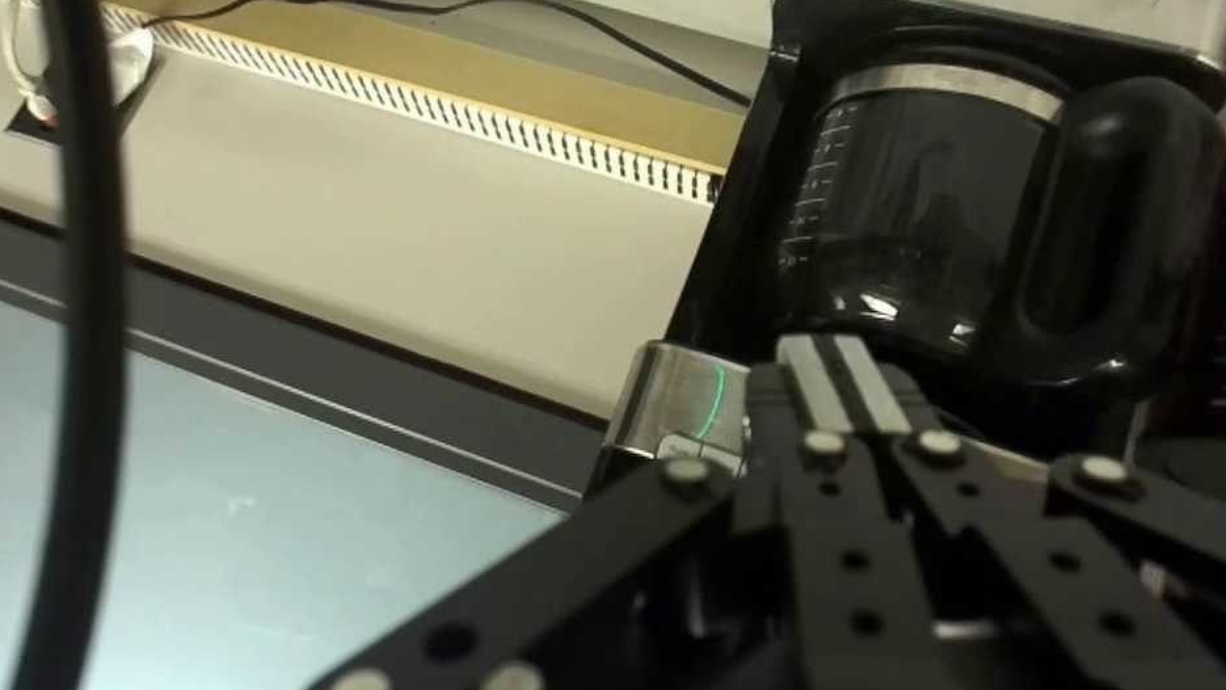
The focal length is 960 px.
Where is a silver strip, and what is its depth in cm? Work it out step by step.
Position in the image: (936, 78)
Edges: (836, 83), (1061, 98)
Span in the image = √((1061 - 836)² + (98 - 83)²) = 225 px
True span ≈ 9.8 cm
Depth = focal length × true span / span in the image = 960 × 9.8 / 225 = 41.8 cm
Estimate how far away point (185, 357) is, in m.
0.864
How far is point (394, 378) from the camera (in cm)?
83.9
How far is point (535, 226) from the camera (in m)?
0.864
